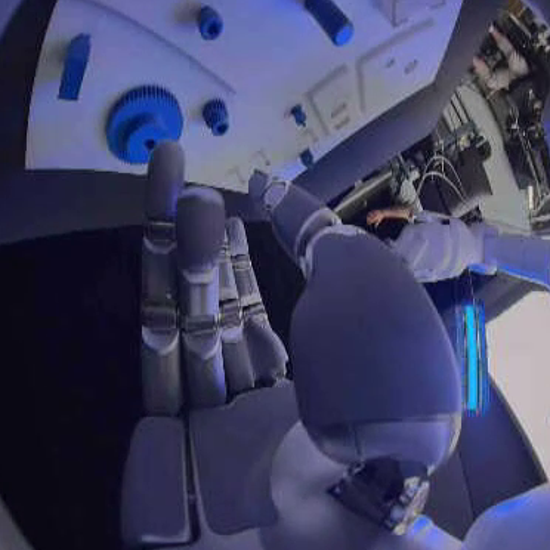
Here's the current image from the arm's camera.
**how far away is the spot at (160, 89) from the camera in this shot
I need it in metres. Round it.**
0.10 metres

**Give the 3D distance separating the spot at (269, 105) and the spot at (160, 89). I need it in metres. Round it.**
0.11 metres

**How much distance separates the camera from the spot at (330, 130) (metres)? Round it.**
0.26 metres

